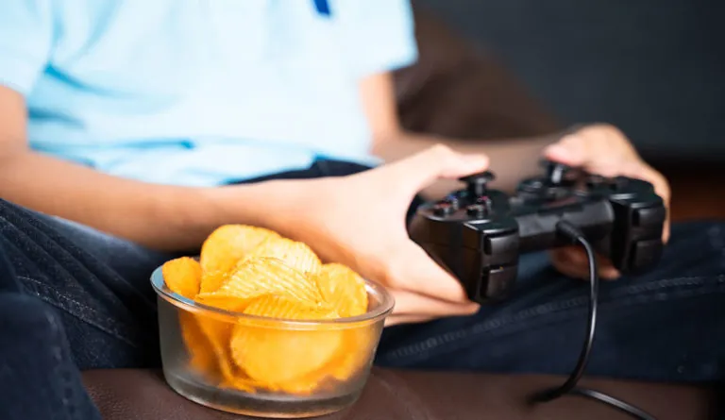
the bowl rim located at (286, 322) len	11.8 centimeters
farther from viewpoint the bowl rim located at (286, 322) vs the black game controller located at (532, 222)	The black game controller
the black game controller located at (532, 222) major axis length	14.8 centimeters
